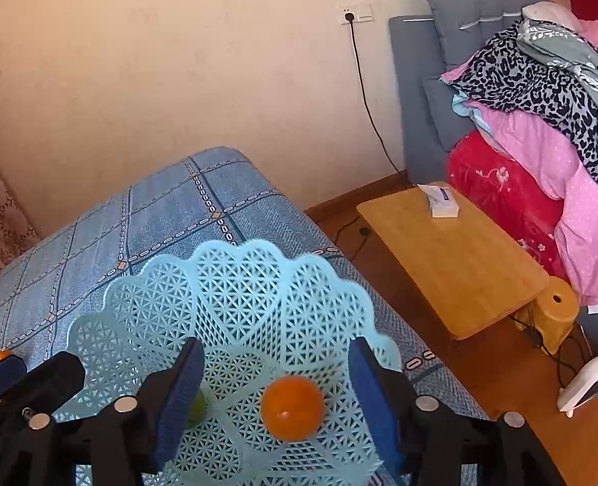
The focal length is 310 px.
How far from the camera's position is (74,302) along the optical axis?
0.301 metres

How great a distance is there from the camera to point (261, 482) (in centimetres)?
13.3

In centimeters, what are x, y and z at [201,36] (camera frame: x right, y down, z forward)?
(-32.4, -73.9, 88.1)

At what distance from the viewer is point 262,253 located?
0.220 m

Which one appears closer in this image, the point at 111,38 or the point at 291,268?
the point at 291,268

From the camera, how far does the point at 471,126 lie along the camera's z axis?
108.5 cm

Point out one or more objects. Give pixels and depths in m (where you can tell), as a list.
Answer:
- light-blue lattice basket (227, 269): 0.228 m
- low wooden table (454, 259): 0.790 m
- yellow stool (555, 312)
- green fruit (198, 408)
- tissue box (441, 201): 0.923 m

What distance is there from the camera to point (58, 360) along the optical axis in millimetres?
90

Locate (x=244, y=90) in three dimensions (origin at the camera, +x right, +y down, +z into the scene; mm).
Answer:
(-194, -578, 1058)

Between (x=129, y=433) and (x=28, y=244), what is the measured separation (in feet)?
4.370

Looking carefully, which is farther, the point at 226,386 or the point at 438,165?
the point at 438,165

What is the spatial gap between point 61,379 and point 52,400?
0.44 inches

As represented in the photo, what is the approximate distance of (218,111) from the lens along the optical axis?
3.483 feet

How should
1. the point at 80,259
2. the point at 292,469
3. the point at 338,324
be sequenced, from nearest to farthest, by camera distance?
the point at 292,469, the point at 338,324, the point at 80,259

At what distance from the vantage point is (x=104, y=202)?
50.9cm

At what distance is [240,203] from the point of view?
14.21 inches

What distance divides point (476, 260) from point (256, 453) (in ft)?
2.673

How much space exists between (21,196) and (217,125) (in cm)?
85.2
